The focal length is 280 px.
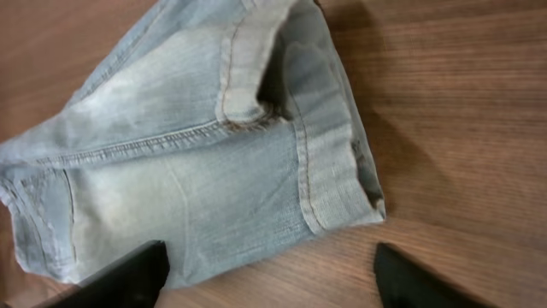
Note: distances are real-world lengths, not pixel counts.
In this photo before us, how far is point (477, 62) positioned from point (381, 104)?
44mm

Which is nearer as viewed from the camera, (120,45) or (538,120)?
(538,120)

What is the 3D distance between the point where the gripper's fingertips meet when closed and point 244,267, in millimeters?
139

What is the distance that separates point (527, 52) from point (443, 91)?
0.032 metres

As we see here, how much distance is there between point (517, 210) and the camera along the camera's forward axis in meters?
0.123

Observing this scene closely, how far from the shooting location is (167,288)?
28.3 cm

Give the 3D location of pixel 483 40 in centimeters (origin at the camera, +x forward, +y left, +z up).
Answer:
(12.0, -9.3, 4.9)

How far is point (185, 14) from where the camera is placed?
0.684ft

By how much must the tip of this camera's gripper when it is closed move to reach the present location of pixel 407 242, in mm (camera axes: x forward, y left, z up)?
(56, -75, -14)

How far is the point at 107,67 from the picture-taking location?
0.897 ft

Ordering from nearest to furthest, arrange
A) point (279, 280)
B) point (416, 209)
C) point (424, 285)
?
point (424, 285) → point (416, 209) → point (279, 280)

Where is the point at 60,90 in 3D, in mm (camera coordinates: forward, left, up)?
(348, 267, 79)

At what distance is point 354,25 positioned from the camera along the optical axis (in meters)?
0.148

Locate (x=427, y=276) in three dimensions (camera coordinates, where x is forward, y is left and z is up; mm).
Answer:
(68, -39, -30)

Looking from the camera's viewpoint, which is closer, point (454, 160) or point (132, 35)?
point (454, 160)

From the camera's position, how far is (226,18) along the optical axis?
18.9cm

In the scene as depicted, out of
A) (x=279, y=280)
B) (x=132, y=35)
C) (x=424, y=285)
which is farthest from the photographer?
(x=132, y=35)

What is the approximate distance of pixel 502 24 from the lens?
116 mm

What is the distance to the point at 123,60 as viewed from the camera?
25.7cm

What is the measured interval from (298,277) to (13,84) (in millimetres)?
526

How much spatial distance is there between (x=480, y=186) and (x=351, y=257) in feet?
0.262

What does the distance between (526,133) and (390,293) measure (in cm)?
9.5

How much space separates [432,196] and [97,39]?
1.079ft

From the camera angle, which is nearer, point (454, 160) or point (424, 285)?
point (424, 285)

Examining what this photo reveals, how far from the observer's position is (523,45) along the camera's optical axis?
0.114m

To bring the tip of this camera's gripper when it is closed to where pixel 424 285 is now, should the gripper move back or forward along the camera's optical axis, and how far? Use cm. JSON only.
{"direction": "back", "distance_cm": 2.9}

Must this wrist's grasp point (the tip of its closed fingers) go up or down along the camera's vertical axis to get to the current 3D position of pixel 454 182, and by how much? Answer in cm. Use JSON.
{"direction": "up", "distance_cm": 2.0}
